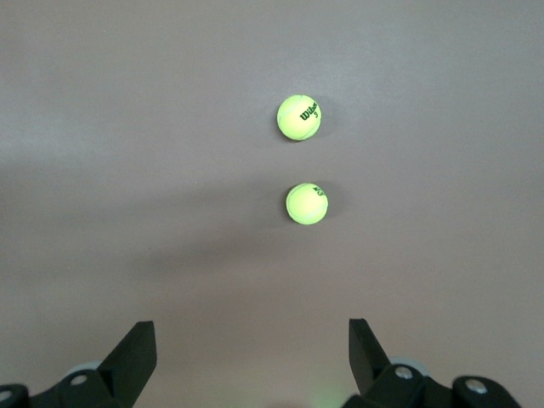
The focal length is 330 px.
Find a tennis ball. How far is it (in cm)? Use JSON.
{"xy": [299, 112], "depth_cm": 48.2}
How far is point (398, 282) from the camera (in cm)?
60.4
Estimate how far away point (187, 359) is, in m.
0.643
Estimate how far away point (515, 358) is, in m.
0.634
